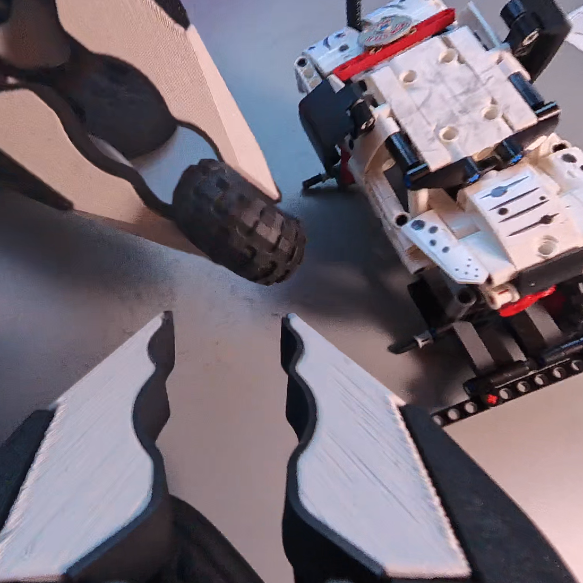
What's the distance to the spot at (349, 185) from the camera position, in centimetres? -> 28.8 centimetres or so.
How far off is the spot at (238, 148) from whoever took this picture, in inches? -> Close to 6.6 inches.
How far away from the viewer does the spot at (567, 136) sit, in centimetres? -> 34.1 centimetres or so.
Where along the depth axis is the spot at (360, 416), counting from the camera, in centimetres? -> It's roughly 9.1 centimetres from the lens.
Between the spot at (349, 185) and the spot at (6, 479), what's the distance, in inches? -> Around 10.1 inches, point to point.
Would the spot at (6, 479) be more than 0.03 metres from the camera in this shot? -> yes
